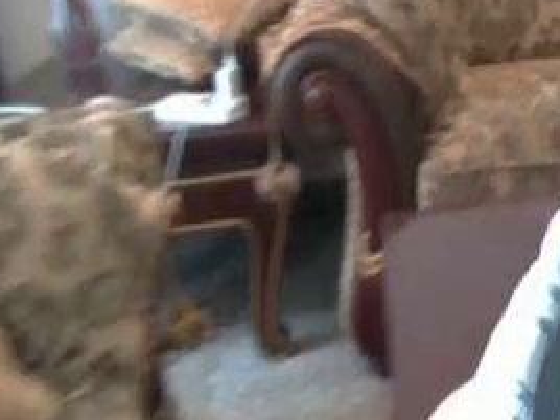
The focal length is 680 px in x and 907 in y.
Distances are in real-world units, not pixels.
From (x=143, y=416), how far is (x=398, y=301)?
1.212 feet

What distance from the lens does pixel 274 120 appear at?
5.307ft

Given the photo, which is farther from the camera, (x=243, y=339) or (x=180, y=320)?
(x=243, y=339)

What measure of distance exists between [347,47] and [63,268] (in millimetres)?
732

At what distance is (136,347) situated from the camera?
108.7 cm

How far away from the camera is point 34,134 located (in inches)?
45.12

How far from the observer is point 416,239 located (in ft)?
3.530

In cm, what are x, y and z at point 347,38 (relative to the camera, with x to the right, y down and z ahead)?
(15.5, -28.8, 155.0)

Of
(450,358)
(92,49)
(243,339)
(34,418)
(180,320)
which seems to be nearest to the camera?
(450,358)

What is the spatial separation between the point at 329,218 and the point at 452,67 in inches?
25.79

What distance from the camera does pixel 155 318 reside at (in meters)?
1.097

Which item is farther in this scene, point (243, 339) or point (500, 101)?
point (243, 339)

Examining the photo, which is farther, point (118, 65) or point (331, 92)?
point (118, 65)

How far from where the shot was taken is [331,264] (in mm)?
2164

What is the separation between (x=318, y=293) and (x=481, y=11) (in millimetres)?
804

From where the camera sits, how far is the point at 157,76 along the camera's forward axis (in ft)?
6.905

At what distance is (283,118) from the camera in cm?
160.5

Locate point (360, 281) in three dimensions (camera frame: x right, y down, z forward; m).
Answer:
(0.196, 0.129, 1.658)

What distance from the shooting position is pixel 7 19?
8.448 feet

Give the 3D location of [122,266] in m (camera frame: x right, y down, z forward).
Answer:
(-0.227, 0.065, 1.099)

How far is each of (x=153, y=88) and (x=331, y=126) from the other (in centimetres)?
66.3

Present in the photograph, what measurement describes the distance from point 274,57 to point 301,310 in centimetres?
64.6

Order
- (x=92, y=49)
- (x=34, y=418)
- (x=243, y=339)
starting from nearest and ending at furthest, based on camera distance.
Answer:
(x=34, y=418) < (x=243, y=339) < (x=92, y=49)
